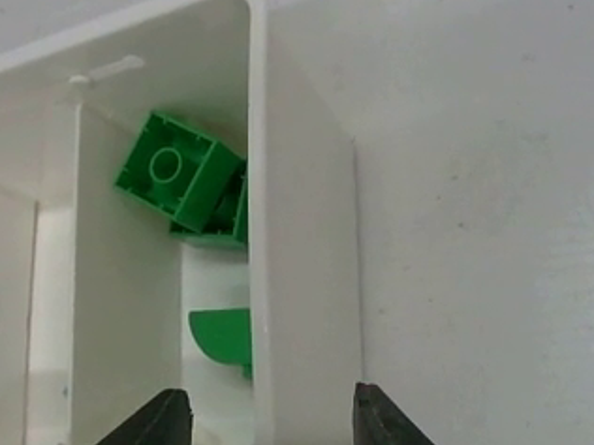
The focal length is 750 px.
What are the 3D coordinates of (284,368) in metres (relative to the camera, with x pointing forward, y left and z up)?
(0.186, 0.003, -0.037)

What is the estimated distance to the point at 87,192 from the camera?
0.261 m

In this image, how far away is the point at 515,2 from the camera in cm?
27.3

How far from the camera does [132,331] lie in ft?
0.882

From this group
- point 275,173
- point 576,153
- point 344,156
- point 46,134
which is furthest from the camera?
point 46,134

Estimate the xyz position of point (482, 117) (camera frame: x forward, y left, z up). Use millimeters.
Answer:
(267, -65, 37)

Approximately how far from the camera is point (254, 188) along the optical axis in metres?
0.191

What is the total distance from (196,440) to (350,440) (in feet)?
0.229

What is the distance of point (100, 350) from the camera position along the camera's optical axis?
25.2cm

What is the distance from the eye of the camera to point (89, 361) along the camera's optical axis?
0.805 ft

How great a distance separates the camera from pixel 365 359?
0.864 feet

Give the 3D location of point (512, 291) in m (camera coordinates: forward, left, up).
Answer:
(0.245, -0.071, -0.023)

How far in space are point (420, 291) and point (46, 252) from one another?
0.182 m

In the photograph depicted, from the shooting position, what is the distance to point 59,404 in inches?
12.55

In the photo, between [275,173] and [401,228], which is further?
[401,228]

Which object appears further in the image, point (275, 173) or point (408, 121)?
point (408, 121)

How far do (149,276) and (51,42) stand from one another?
0.297ft

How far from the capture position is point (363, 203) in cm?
28.0

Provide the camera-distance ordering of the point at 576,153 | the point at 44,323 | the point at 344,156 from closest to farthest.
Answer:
the point at 576,153
the point at 344,156
the point at 44,323

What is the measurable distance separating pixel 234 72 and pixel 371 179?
66 mm

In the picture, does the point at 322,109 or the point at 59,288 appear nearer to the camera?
the point at 322,109

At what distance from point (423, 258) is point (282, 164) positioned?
80 millimetres
